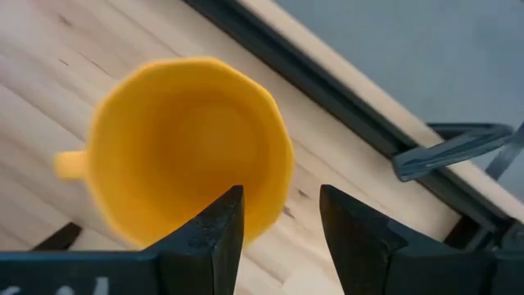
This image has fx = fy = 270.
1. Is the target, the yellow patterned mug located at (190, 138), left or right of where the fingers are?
left
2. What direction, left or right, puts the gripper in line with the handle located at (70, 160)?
left
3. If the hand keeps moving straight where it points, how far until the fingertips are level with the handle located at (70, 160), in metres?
around 0.024 metres
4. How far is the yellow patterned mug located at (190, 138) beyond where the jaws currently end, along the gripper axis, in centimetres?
around 8.1 centimetres
